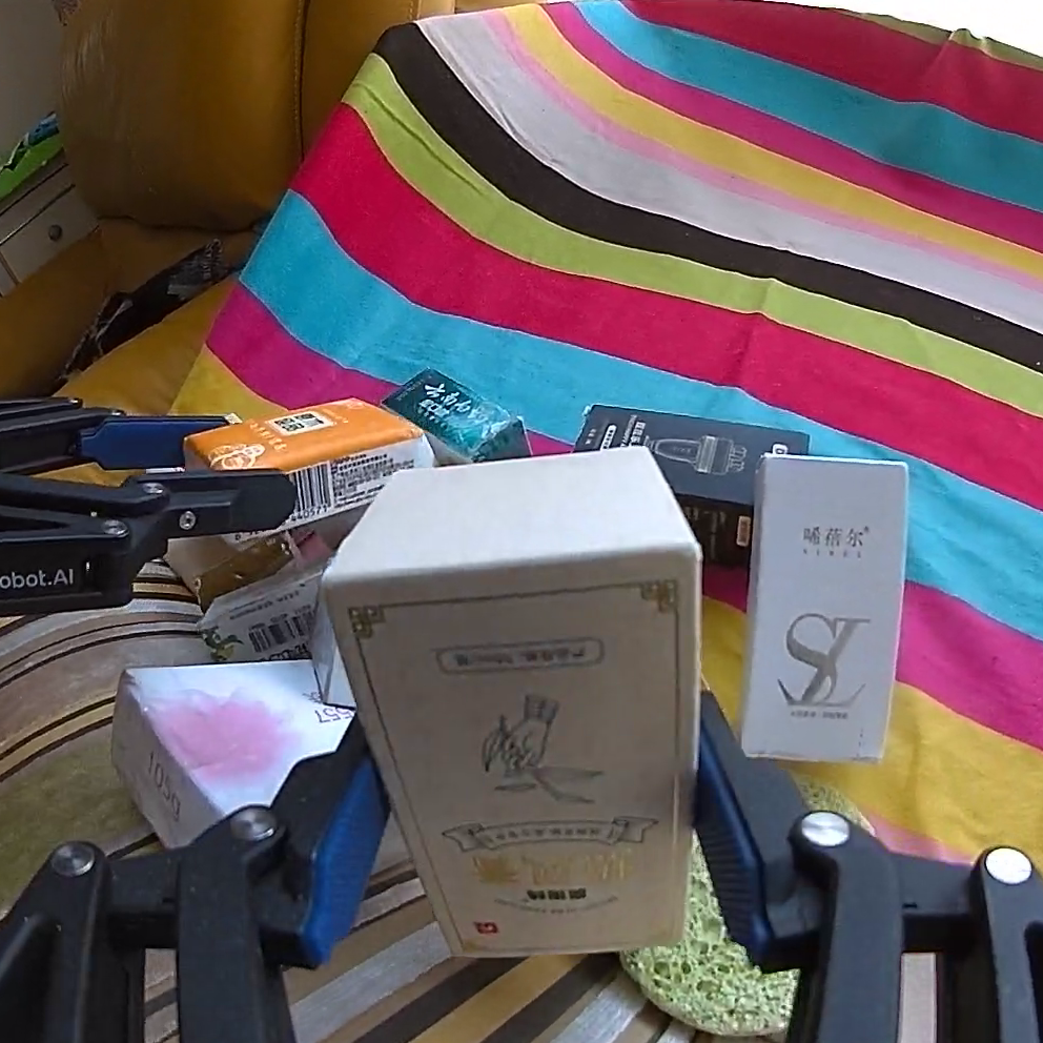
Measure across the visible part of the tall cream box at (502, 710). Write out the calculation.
True span ~ 4.9 cm
Edges: (364, 724), (699, 692)
Span in pixels = sqrt((699 - 364)**2 + (724 - 692)**2) = 337 px
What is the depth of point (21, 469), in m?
0.16
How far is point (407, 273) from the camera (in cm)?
38.8
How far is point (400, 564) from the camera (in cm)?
8.5
